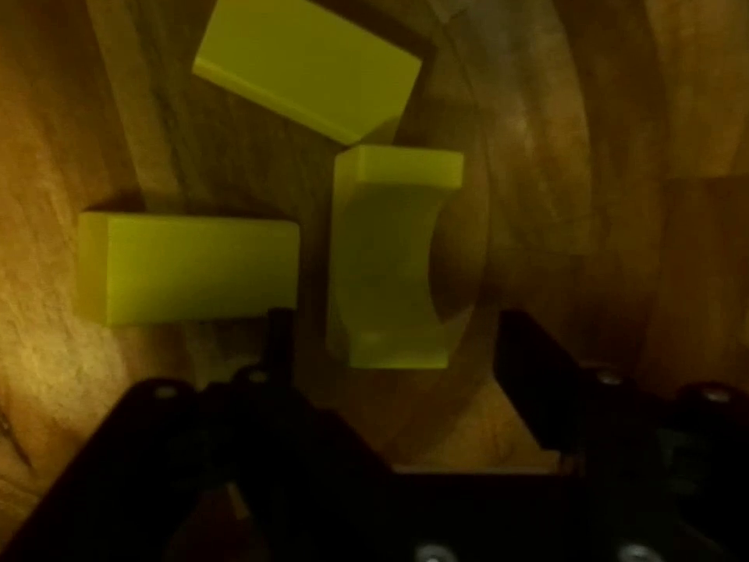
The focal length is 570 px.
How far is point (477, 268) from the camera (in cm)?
18.8
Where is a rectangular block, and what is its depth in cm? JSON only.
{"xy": [200, 270], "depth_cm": 15.8}
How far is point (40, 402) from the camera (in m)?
0.16
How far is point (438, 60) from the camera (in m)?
0.18
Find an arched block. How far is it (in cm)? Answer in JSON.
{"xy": [379, 250], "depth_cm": 17.3}
